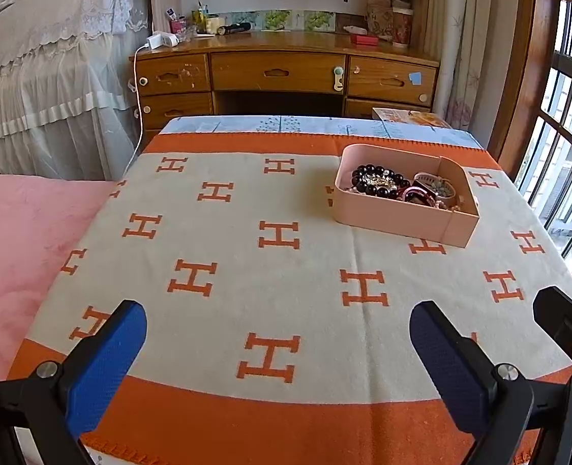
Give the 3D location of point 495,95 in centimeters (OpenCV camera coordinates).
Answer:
(69.8, -43.7, 78.8)

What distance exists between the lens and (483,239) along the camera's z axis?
0.349m

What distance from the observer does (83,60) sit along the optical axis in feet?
2.993

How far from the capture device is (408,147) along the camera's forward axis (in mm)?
519

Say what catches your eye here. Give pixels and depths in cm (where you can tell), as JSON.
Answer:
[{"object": "pink tray", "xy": [398, 223], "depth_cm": 34.7}, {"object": "black bead bracelet", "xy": [378, 177]}, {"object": "wooden desk", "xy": [276, 68], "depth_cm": 99.7}]

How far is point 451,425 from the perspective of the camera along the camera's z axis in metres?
0.194

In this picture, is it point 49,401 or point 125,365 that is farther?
point 125,365

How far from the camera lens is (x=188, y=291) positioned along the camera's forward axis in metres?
0.298

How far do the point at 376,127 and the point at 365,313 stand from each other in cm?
43.0

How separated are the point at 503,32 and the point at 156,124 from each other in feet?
4.448

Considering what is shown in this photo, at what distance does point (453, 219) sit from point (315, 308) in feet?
0.611

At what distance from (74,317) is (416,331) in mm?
314

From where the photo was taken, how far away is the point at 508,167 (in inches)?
32.94

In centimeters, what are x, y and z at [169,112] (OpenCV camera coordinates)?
(-46.9, -48.2, 113.4)

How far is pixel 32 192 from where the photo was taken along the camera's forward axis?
0.642 metres

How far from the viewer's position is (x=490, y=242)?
0.344 metres

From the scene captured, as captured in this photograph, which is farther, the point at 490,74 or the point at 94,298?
the point at 490,74

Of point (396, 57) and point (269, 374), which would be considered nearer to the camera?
point (269, 374)
